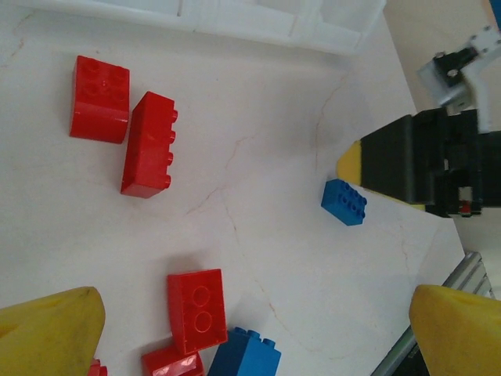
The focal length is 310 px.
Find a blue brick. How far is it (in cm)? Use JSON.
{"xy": [246, 356], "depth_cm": 20.1}
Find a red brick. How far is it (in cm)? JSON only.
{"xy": [196, 309], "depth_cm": 19.7}
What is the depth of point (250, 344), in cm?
20.4
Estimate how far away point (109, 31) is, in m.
0.224
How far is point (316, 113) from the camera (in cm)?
35.5
